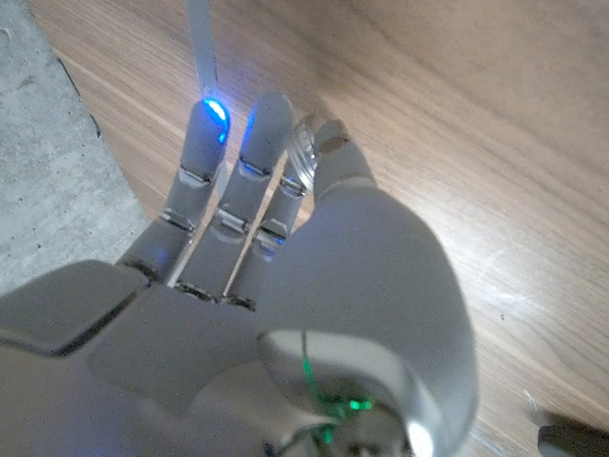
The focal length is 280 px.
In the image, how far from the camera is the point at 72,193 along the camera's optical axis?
40.6cm

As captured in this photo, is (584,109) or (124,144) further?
(124,144)

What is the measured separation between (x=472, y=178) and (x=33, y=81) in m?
0.432

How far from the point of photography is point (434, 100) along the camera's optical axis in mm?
138

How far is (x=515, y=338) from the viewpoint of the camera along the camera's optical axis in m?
0.226

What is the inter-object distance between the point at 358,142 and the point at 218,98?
0.373 ft

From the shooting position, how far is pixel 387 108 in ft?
0.498

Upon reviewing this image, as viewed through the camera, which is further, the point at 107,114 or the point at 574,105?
the point at 107,114

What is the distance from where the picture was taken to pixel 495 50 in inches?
4.49

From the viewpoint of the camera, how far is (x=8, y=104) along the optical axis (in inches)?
11.40

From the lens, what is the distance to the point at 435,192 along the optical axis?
0.564 feet

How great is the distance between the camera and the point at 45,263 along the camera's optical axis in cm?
42.1

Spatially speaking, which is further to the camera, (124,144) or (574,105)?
(124,144)

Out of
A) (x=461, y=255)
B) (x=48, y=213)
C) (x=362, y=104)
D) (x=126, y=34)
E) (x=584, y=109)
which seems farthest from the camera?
(x=48, y=213)

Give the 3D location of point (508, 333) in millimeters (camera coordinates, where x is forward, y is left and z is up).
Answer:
(226, -159, -76)

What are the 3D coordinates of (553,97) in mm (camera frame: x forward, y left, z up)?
(115, -97, 47)

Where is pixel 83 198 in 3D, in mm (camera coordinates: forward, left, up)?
(425, 346, 43)

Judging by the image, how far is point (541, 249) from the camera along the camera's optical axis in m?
0.162

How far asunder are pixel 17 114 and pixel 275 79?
0.328 meters

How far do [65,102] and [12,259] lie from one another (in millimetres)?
216

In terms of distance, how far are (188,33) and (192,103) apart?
0.056m

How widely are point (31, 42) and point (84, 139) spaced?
12.0cm

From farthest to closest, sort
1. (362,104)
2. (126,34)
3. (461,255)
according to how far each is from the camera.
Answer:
(126,34) > (461,255) > (362,104)
